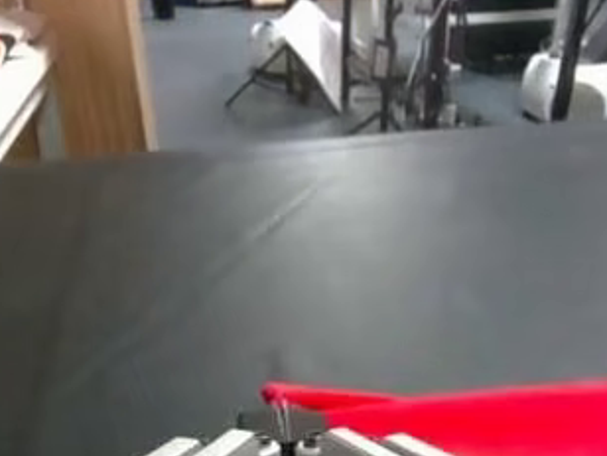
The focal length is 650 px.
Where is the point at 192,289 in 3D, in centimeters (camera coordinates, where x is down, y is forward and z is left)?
(3.1, 32.9, 5.8)

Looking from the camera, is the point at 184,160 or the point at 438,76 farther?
the point at 438,76

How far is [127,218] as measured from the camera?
40.0cm

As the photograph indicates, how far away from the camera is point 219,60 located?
415.7cm

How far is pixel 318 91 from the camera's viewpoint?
341.4 cm

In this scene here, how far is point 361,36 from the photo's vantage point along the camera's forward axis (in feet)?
11.61

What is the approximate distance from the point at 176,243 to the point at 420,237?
14.0cm

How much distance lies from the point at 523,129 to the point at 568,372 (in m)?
0.30

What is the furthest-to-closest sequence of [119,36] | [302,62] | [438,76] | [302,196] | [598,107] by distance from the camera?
[302,62]
[598,107]
[438,76]
[119,36]
[302,196]

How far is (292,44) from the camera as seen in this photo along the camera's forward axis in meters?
3.03

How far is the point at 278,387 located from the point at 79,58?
2.869ft

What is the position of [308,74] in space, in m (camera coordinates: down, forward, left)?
(-0.775, 3.340, -0.017)

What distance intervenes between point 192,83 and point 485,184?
134.03 inches

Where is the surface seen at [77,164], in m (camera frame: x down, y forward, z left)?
(-0.047, 0.475, 0.169)

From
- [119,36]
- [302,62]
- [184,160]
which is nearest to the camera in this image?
[184,160]

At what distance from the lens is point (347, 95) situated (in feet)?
10.66

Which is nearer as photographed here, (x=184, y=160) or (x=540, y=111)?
(x=184, y=160)

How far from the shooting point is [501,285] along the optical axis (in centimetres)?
33.1

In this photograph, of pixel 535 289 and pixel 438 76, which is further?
pixel 438 76

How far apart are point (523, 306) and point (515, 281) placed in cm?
2.2

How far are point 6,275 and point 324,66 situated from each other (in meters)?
2.95

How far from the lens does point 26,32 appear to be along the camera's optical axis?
0.88 meters

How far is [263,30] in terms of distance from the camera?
3.85 metres
